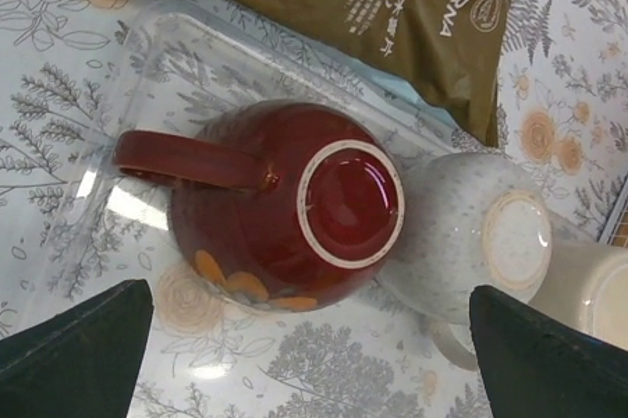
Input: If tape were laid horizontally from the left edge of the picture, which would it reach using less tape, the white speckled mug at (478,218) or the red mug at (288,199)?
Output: the red mug
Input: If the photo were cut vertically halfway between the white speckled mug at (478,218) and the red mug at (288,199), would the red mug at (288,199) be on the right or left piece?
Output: left
